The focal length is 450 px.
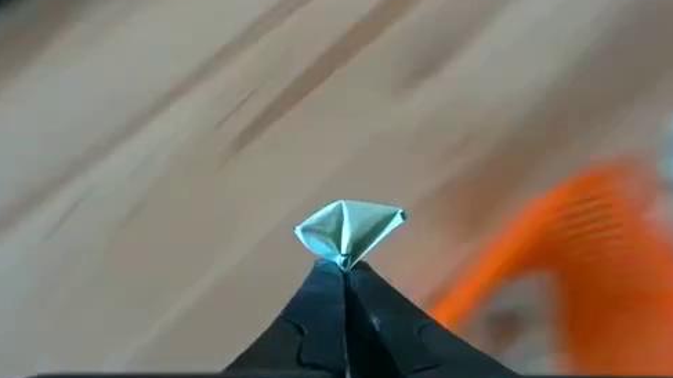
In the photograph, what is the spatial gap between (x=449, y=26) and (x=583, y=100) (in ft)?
0.362

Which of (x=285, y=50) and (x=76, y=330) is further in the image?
(x=285, y=50)

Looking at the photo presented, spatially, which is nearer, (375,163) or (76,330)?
(76,330)

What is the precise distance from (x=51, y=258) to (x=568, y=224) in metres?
0.302

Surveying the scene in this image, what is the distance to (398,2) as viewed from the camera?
304mm

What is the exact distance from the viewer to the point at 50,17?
23.8 cm

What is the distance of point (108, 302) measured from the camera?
0.216 meters

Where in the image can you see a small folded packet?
[351,229]

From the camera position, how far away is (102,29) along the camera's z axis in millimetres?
245

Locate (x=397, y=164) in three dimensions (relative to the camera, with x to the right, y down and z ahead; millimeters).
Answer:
(37, -15, 278)

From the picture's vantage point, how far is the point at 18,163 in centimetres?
21.8

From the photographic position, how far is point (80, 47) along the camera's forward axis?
23.9 centimetres

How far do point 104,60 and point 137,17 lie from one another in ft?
0.106

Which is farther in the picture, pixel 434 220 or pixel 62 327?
pixel 434 220

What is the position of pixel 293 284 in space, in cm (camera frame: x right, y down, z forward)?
(-2.4, 5.3, 24.4)

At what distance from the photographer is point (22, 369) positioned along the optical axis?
7.83 inches

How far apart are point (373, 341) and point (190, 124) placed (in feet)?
0.667

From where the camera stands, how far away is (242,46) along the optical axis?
26.6 cm
